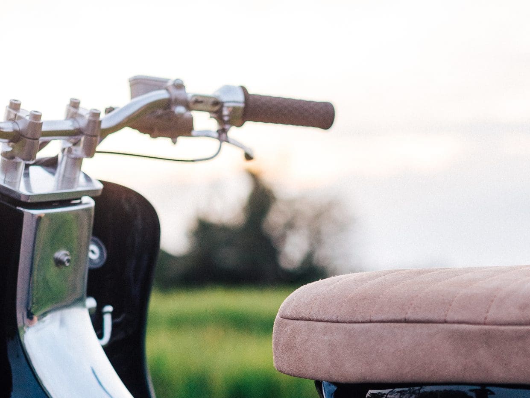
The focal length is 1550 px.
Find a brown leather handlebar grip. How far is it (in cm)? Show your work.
Pixel: (288, 110)
Edges: (243, 106), (333, 116)
Size in the image = √((333 − 243)² + (116 − 106)²) = 91 px
True size ≈ 13.5 cm
Distance = focal length × true size ÷ size in the image = 1550 × 13.5 ÷ 91 = 229.9 cm
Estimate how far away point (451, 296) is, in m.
1.752
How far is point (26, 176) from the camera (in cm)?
205.8
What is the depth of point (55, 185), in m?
2.077
